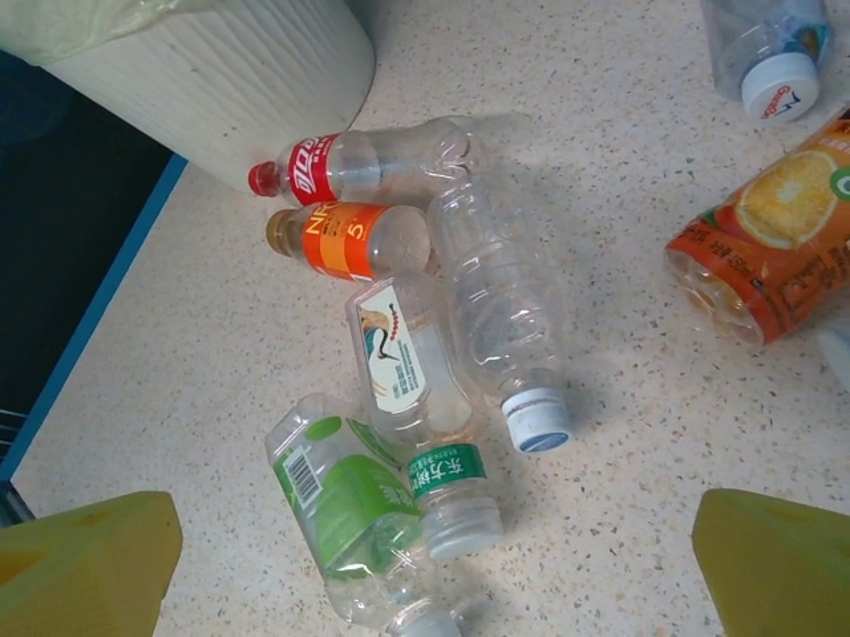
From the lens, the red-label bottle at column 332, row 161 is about 15.5 in away.
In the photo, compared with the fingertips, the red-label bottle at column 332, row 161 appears higher.
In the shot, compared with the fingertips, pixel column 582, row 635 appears lower.
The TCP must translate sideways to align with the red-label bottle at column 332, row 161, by 2.9 in to the left.
